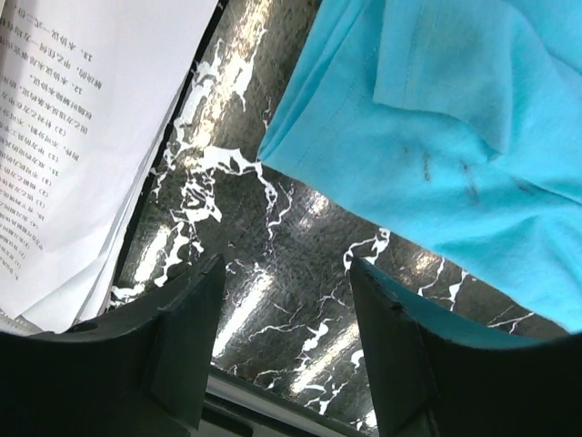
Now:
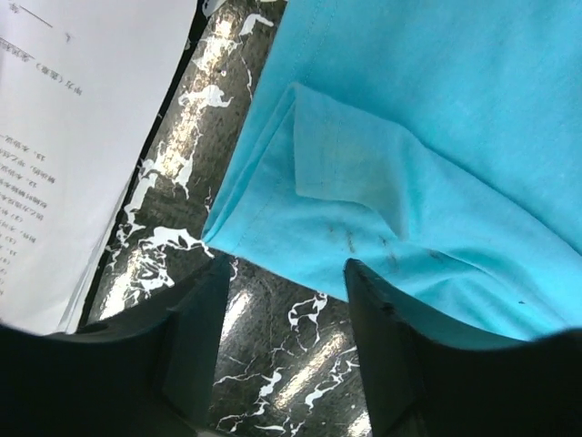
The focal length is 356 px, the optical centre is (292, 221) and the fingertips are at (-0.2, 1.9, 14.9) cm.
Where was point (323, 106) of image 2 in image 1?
out of view
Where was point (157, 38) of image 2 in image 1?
out of view
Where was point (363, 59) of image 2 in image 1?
out of view
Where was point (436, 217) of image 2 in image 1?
[540, 129]
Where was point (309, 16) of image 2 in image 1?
out of view
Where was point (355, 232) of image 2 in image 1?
[432, 155]
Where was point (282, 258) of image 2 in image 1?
[346, 183]
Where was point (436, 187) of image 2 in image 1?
[546, 88]
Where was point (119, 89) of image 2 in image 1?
out of view
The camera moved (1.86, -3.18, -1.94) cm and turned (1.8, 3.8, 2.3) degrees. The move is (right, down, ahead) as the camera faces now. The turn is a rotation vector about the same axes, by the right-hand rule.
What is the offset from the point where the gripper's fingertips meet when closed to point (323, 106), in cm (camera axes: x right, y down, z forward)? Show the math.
In image 1: out of view, so can't triangulate
Depth ≈ 13.6 cm
Right of the camera = (x - centre x) * depth / focal length = (323 - 292) * 13.6 / 356 = 1.2 cm
Down from the camera = (y - centre y) * depth / focal length = (106 - 221) * 13.6 / 356 = -4.4 cm
From the fingertips = (right, down, depth) - fingertips = (1.2, -4.4, 13.6) - (-0.2, 1.9, 14.9) = (1.4, -6.3, -1.3) cm
Between the fingers? no
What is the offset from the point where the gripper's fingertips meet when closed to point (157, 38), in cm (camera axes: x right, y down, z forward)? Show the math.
In image 1: out of view, so can't triangulate
Depth ≈ 13.4 cm
Right of the camera = (x - centre x) * depth / focal length = (157 - 292) * 13.4 / 356 = -5.1 cm
Down from the camera = (y - centre y) * depth / focal length = (38 - 221) * 13.4 / 356 = -6.9 cm
From the fingertips = (right, down, depth) - fingertips = (-5.1, -6.9, 13.4) - (-0.2, 1.9, 14.9) = (-4.9, -8.8, -1.5) cm
Between the fingers? no
